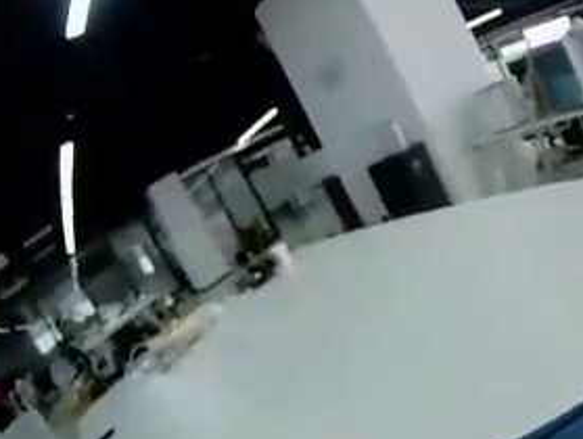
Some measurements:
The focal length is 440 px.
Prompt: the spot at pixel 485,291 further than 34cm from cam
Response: Yep

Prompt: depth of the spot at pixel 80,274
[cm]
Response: 570.6cm

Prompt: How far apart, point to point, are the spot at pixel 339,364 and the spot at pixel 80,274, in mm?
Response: 5941mm

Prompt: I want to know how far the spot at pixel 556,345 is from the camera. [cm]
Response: 37.9cm

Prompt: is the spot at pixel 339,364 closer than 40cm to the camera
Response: Nope

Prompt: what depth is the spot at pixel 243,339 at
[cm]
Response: 105.6cm

